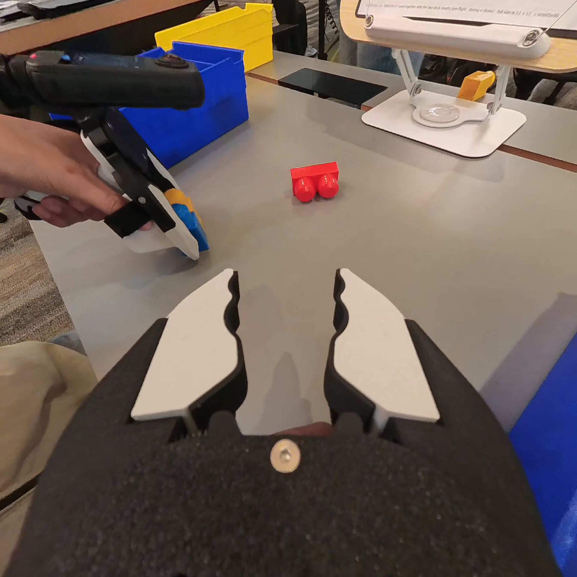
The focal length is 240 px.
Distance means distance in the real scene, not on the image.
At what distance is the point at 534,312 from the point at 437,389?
9.62 inches

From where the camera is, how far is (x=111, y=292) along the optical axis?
28.8 centimetres

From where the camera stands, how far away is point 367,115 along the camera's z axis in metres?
0.453

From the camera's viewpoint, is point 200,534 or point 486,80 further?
point 486,80

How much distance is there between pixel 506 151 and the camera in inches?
14.17

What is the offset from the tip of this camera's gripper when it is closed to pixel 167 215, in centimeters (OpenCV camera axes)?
(-11.5, -6.1, 8.8)

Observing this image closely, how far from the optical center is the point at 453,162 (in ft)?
1.171

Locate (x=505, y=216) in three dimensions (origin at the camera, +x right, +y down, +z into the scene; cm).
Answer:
(26.0, -8.7, 29.1)

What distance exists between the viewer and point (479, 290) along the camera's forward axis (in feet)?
0.794

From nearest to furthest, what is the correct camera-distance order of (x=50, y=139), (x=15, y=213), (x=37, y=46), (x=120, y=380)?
1. (x=120, y=380)
2. (x=50, y=139)
3. (x=37, y=46)
4. (x=15, y=213)

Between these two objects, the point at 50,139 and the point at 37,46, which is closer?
the point at 50,139

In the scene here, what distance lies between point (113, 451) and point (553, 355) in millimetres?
301

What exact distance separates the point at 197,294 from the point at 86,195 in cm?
18.7

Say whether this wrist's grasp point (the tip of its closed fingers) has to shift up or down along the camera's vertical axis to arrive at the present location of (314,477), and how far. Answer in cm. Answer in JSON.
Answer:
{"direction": "down", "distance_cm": 4.5}

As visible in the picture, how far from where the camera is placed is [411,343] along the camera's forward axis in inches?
3.16

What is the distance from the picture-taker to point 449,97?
17.97 inches

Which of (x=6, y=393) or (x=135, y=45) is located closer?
(x=6, y=393)

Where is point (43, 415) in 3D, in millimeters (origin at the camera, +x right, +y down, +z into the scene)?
(-255, 133, 252)

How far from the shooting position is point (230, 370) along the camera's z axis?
7.1 centimetres

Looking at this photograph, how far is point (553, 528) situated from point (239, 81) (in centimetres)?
60.7

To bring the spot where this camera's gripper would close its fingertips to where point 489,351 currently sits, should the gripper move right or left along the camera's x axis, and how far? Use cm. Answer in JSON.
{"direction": "right", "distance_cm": 17.5}

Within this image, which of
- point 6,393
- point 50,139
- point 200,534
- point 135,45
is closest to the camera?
point 200,534

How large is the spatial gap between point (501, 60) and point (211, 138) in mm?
429

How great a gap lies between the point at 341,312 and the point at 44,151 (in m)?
0.257

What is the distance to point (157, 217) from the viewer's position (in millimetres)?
228

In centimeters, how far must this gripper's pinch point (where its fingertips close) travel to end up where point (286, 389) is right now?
11.8

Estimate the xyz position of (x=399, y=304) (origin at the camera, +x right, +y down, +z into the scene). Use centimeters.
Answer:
(11.1, 1.6, 24.3)
